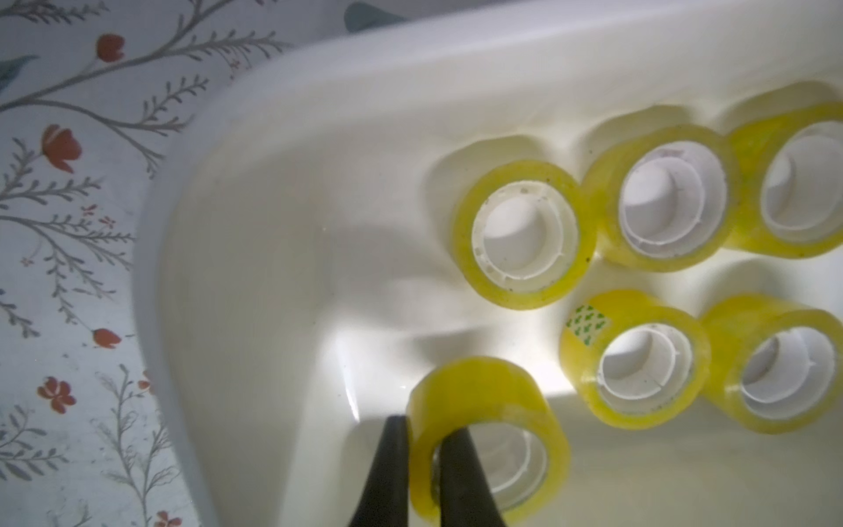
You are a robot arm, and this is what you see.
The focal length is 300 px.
i need the depth for the green-patterned label seen at (586, 323)
Options: 8.7 in | 4.6 in
4.6 in
Please tell me the depth of the yellow-tinted tape roll seen at (636, 388) as seen from the camera.
Options: 4.8 in | 2.4 in
4.8 in
How broad is the green-patterned label seen at (586, 323), in inches?
0.5 in
Please give distance of the green-patterned label seen at (586, 323) from the yellow-tinted tape roll seen at (636, 388).
Options: 0.7 in | 1.0 in | 1.4 in
1.4 in
